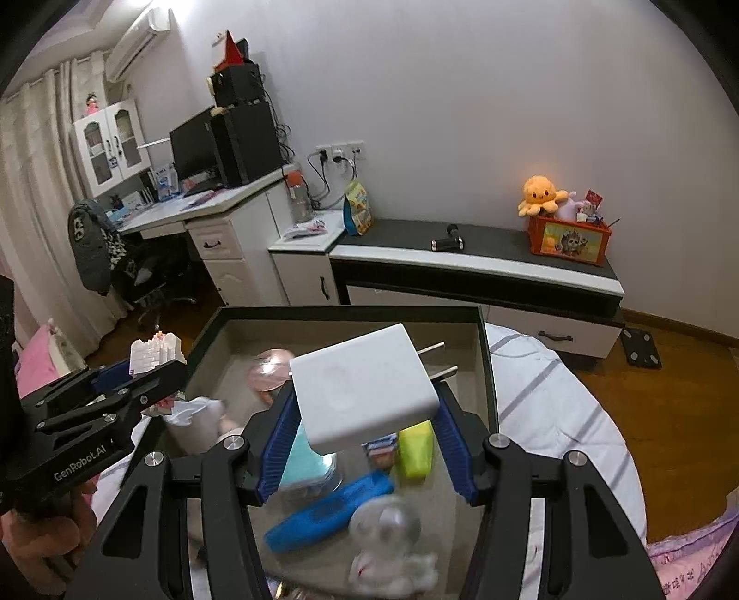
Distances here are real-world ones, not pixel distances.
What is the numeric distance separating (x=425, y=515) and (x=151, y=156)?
2.670 metres

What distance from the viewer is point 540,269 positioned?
86.3 centimetres

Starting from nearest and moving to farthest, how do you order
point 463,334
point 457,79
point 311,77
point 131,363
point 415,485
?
1. point 131,363
2. point 415,485
3. point 463,334
4. point 457,79
5. point 311,77

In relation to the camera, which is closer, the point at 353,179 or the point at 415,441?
the point at 415,441

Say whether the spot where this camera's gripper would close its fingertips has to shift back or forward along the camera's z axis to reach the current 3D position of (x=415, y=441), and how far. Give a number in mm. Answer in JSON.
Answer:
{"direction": "forward", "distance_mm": 65}

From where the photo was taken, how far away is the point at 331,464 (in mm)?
173

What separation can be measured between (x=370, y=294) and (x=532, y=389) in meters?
0.966

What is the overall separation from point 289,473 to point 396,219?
50.39 inches

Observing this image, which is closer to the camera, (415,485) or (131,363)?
(131,363)

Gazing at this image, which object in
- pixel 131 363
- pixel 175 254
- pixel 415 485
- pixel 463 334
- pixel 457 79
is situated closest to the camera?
pixel 131 363

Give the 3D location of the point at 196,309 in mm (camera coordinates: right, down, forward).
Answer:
(-1155, -45, 1722)

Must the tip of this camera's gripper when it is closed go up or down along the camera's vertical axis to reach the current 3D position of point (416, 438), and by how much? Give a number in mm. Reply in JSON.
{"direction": "down", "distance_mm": 54}

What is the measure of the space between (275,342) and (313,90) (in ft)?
4.149

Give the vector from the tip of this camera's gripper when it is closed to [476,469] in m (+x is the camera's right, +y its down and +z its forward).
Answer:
(0.029, 0.005, -0.064)

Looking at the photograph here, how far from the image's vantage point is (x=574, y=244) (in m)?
0.838

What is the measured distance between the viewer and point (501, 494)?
0.051m

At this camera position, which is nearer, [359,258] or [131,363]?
[131,363]

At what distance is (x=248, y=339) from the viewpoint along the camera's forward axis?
0.315 m

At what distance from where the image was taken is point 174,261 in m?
1.542

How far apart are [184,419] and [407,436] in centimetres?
18.5

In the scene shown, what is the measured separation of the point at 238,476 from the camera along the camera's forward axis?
0.063m

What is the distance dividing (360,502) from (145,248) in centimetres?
193.9

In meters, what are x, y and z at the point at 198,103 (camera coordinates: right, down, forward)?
(-1.013, -1.310, 1.153)

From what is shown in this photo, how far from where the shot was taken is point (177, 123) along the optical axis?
50.70 inches

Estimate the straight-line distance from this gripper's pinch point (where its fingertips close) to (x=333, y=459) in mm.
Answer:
79

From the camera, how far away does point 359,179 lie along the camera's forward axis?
48.70 inches

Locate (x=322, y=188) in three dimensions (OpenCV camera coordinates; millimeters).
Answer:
(-209, -643, 1316)
